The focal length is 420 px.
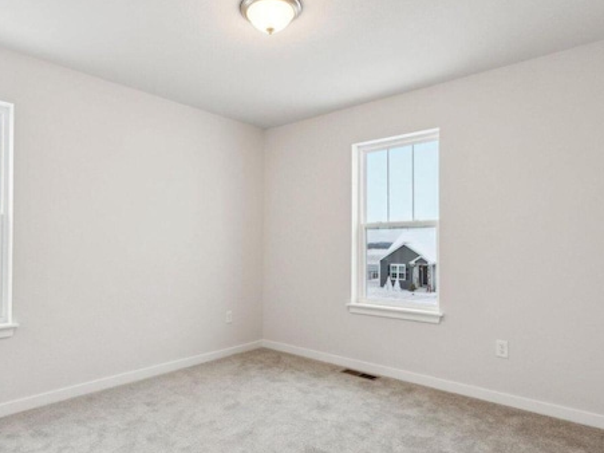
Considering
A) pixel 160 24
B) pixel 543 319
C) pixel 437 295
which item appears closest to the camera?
pixel 160 24

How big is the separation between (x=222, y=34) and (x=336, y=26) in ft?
2.33

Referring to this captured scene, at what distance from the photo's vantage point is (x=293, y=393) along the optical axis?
329 cm

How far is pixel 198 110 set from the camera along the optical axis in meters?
4.17

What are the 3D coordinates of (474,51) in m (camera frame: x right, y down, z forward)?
(1.15, -1.18, 3.07)

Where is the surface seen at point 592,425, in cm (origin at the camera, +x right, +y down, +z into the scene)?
(186, 129, 285)

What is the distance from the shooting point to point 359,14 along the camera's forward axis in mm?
2566

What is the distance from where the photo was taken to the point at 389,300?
3979 mm

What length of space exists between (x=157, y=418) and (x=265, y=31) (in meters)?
2.56

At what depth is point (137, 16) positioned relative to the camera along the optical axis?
2488 mm

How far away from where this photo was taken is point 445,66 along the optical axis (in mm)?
3298

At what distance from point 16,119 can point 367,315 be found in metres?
3.24

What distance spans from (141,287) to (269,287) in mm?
1570

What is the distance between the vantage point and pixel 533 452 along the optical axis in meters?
2.46

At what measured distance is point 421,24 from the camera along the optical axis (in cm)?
270

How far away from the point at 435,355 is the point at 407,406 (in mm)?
611

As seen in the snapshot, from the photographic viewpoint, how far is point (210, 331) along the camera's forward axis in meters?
4.19

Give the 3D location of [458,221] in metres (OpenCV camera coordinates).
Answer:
(1.23, -0.03, 3.50)

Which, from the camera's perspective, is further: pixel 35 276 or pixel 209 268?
pixel 209 268

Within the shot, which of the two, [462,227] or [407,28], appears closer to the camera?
[407,28]

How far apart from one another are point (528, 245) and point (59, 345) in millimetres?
3501

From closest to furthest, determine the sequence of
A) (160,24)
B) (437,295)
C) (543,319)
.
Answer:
(160,24), (543,319), (437,295)
